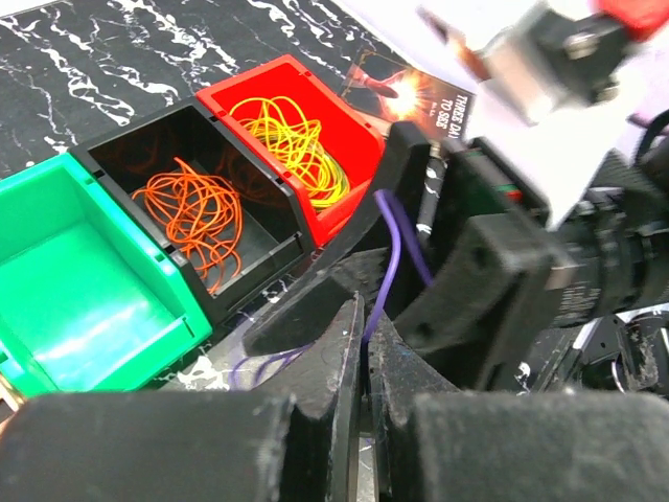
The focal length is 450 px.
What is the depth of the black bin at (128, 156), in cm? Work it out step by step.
Physical size ≈ 18.2 cm
Opposite edges: (139, 120), (273, 282)
Apparent size = √((273 − 139)² + (282 − 120)²) = 210 px
Depth = focal length × physical size ÷ apparent size = 450 × 18.2 ÷ 210 = 39.0 cm
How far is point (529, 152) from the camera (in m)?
0.147
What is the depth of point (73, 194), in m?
0.381
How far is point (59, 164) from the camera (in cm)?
35.3
